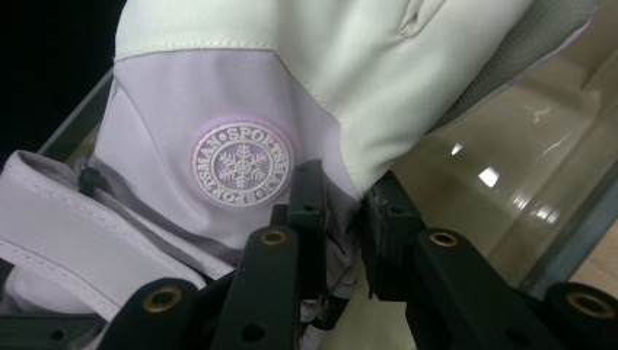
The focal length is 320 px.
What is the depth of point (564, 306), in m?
0.06
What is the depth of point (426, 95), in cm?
8.4
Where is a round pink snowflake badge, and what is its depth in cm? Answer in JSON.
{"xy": [242, 165], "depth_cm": 9.2}
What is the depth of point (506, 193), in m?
0.16
